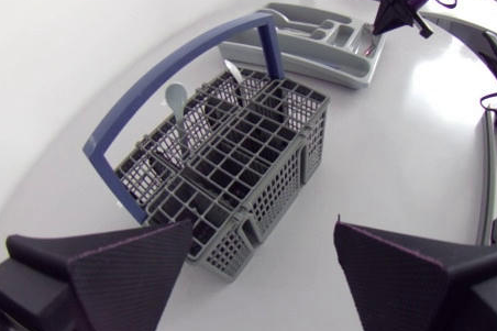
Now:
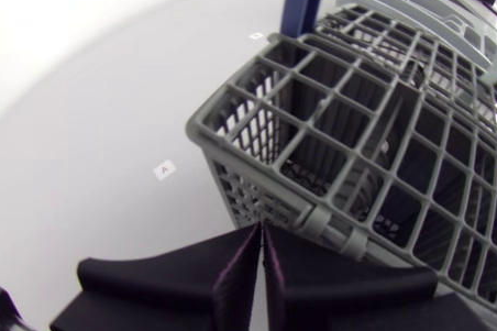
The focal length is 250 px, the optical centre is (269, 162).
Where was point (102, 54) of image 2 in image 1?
[74, 136]
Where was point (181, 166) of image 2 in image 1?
hidden
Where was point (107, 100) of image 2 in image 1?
[85, 169]
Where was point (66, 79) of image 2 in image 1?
[54, 158]
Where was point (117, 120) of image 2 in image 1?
[93, 180]
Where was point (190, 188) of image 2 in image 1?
hidden
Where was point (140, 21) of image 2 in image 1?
[93, 104]
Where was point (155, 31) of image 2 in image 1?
[105, 111]
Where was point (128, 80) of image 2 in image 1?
hidden
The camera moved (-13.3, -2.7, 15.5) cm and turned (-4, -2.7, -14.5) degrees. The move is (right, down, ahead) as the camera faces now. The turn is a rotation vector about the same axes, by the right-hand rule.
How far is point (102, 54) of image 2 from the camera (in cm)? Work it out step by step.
In image 1: (74, 136)
Lens distortion: too large to triangulate
Estimated depth ≈ 32.7 cm
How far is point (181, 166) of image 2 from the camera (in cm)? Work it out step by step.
In image 1: hidden, so can't triangulate
Estimated depth ≈ 21.1 cm
